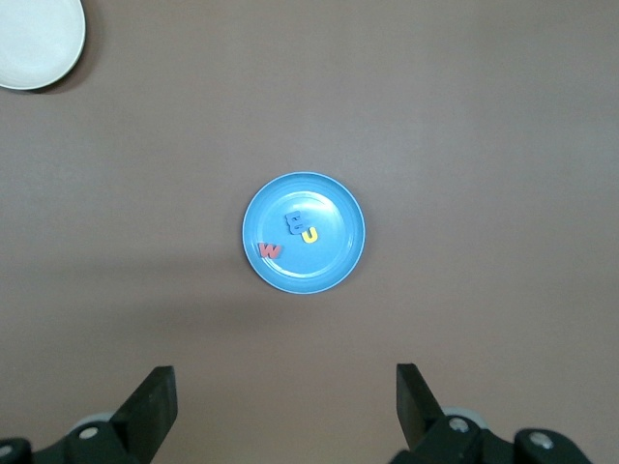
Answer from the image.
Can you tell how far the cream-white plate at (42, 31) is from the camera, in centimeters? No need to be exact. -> approximately 58 centimeters
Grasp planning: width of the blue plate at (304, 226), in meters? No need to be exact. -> approximately 0.20 meters
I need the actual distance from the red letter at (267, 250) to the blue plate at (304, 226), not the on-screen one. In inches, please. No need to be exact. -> approximately 3 inches
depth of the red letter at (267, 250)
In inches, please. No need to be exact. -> approximately 24 inches
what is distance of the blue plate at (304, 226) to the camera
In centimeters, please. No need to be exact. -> approximately 62 centimeters
